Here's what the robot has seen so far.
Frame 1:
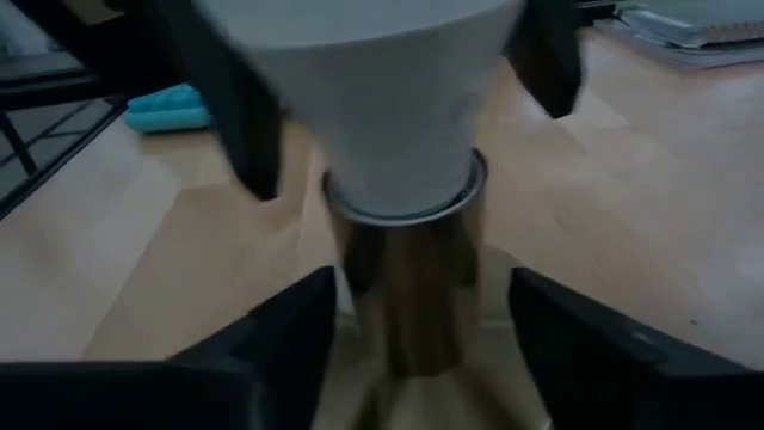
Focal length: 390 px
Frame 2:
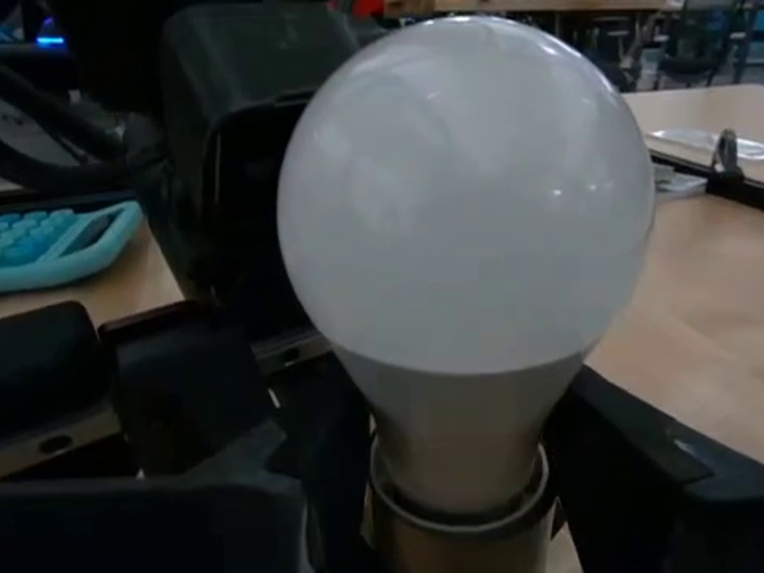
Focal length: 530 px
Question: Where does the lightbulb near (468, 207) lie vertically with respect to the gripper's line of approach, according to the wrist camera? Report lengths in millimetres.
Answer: up: 44 mm

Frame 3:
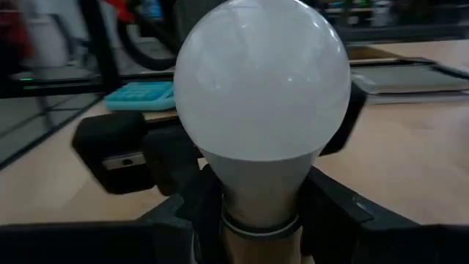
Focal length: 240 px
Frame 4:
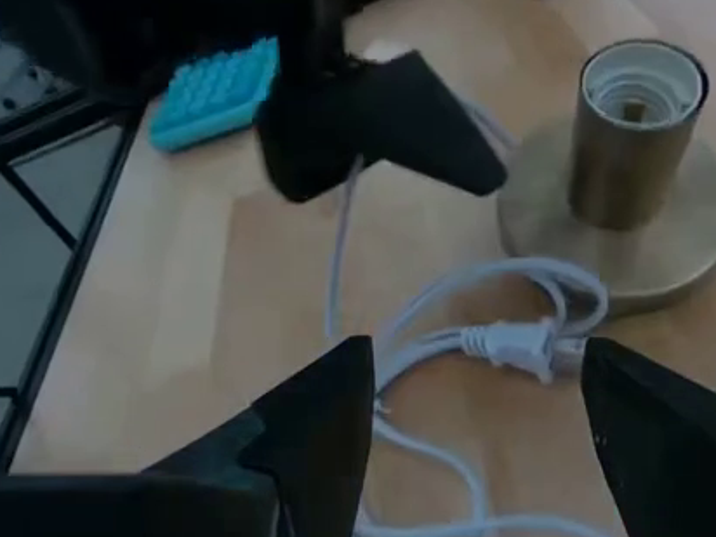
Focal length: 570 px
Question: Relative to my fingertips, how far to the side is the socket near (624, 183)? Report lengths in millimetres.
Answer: right: 64 mm

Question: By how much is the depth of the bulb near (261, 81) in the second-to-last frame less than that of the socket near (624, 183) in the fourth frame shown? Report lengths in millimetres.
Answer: 157 mm

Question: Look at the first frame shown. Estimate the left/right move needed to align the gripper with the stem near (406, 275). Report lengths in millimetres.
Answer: left: 5 mm

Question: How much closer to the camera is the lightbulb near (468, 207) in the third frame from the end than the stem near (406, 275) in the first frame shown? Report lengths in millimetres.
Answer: 46 mm

